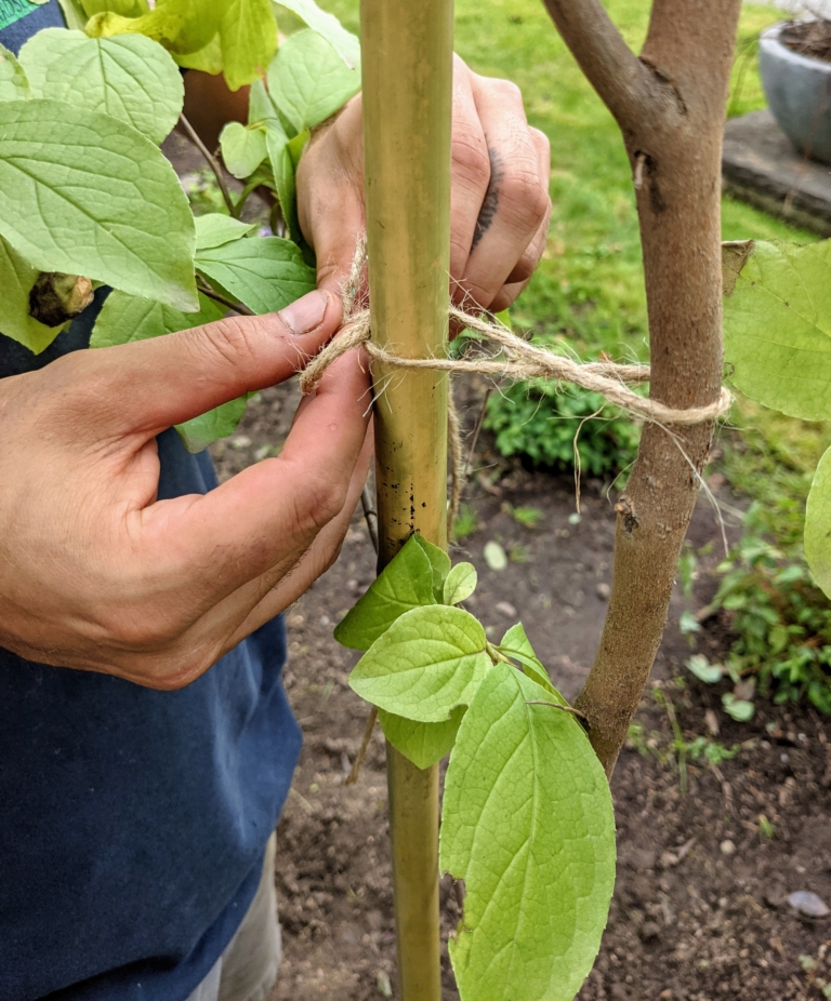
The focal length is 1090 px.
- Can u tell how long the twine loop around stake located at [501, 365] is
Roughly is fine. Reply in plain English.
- I'd say 11cm.
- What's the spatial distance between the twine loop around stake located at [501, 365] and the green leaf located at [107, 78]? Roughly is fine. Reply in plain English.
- The distance is about 14cm.
